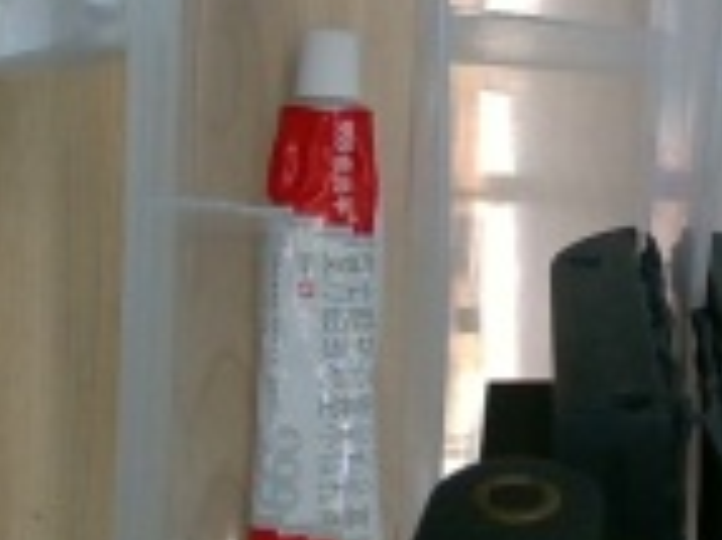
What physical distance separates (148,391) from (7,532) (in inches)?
1.72

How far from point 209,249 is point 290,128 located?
35mm

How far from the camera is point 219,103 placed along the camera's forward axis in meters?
0.271

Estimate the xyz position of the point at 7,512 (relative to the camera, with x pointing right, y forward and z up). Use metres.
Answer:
(-0.077, 0.266, -0.054)

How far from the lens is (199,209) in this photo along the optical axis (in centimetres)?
26.8

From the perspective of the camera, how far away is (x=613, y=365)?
0.084 metres

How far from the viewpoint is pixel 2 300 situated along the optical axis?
267 mm

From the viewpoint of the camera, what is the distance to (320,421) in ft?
0.849

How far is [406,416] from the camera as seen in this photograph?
0.894ft

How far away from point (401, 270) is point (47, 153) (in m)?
0.085

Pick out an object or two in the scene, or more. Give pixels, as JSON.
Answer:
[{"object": "lid", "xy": [689, 27]}]

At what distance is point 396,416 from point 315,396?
0.024 m

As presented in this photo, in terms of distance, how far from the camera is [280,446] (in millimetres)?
259

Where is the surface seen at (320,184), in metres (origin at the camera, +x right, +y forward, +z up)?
(-0.008, 0.255, 0.020)

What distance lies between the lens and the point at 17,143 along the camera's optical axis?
268mm
